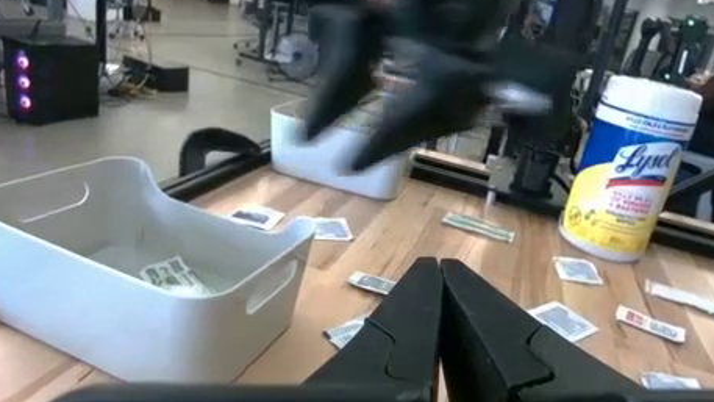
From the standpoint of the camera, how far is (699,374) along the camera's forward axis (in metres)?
0.406

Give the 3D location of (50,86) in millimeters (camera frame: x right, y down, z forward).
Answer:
(-1819, -681, 3160)

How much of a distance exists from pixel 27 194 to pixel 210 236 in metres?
0.128

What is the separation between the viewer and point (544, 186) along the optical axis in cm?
72.5

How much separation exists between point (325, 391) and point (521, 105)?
0.231m

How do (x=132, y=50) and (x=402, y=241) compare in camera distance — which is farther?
(x=132, y=50)

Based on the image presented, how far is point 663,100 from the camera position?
0.531 meters

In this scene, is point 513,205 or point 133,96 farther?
point 133,96

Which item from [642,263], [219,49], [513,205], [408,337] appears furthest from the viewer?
[219,49]

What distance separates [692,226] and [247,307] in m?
0.697

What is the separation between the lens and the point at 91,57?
3.319 metres

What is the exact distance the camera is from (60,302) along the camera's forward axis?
0.312 metres

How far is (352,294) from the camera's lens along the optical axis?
447 mm

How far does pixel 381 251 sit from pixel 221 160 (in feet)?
0.853

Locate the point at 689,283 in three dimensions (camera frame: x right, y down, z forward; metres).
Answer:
(0.398, 0.099, 0.571)

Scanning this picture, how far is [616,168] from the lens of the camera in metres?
0.567

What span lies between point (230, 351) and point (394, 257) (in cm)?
24.2

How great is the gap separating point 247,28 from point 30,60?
2.227m

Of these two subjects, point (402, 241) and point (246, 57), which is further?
point (246, 57)

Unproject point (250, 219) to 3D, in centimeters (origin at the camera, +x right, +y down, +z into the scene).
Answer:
(-11.2, 2.0, 55.4)

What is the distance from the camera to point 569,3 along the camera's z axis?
0.562 metres

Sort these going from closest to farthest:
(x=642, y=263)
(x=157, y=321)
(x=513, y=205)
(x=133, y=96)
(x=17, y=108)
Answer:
1. (x=157, y=321)
2. (x=642, y=263)
3. (x=513, y=205)
4. (x=17, y=108)
5. (x=133, y=96)

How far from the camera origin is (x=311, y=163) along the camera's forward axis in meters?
0.683
